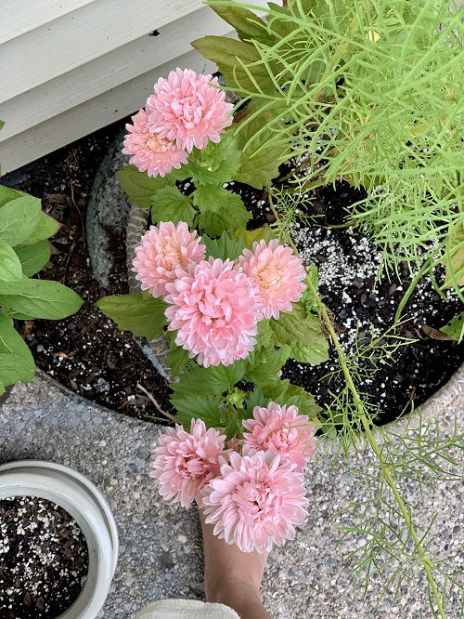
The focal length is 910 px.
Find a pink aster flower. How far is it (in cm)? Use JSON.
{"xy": [213, 312], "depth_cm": 68.1}
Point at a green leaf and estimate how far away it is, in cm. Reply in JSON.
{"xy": [236, 62], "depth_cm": 80.5}
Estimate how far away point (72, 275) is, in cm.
108.8
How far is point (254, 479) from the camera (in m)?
0.70
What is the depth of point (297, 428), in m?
0.75
